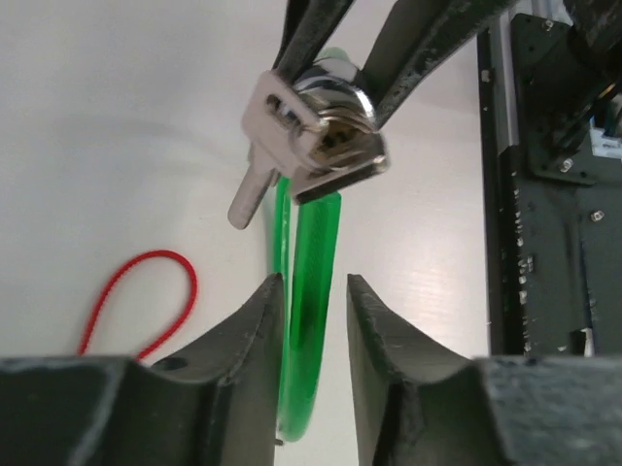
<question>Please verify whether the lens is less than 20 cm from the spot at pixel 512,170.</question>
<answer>no</answer>
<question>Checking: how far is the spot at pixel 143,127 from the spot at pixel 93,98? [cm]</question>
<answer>4.9 cm</answer>
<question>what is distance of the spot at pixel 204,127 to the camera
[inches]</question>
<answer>13.9 in</answer>
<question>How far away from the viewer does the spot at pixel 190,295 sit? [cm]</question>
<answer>30.2 cm</answer>
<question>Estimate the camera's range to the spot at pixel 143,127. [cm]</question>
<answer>34.5 cm</answer>
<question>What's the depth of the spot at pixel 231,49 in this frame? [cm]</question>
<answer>38.4 cm</answer>
